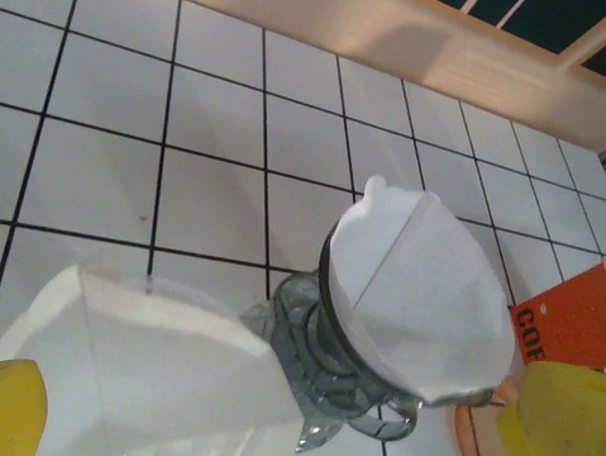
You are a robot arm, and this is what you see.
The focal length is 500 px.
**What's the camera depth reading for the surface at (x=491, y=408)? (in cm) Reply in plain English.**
The surface at (x=491, y=408) sits about 48.2 centimetres away.

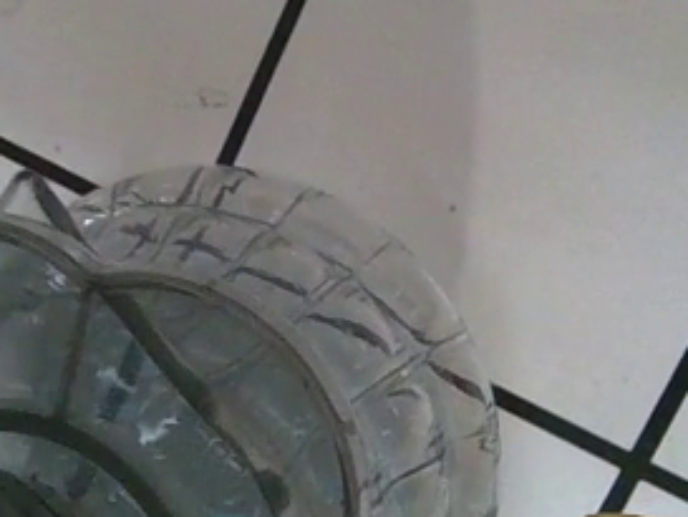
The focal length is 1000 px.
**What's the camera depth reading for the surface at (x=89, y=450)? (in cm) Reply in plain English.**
The surface at (x=89, y=450) sits about 11.4 centimetres away.

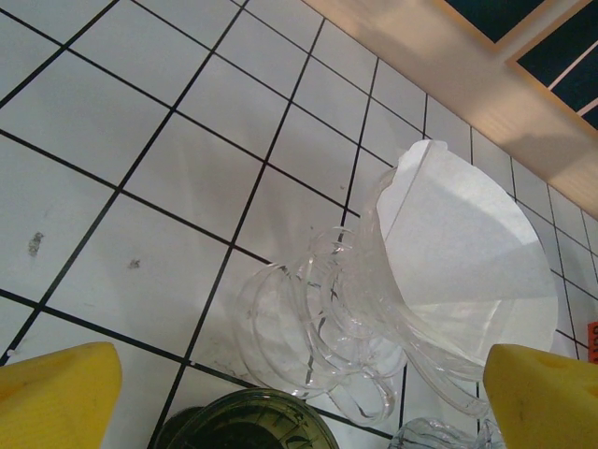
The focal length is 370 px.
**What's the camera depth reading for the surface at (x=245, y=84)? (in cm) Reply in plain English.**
The surface at (x=245, y=84) sits about 40.1 centimetres away.

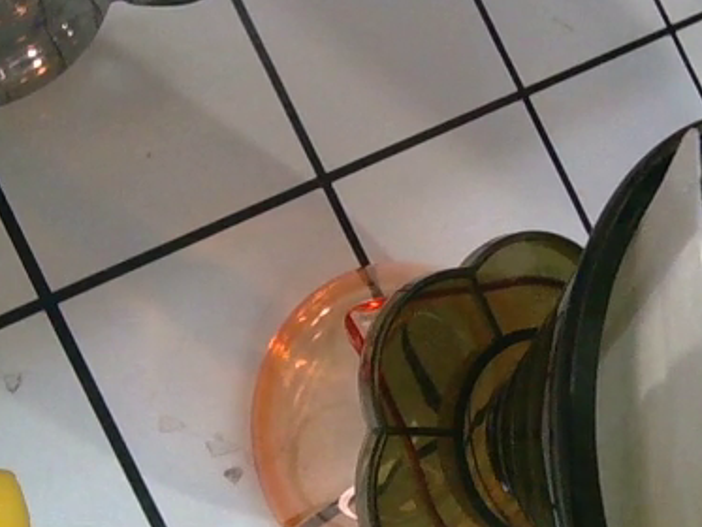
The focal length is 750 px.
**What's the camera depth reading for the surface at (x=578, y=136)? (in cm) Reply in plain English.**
The surface at (x=578, y=136) sits about 31.4 centimetres away.

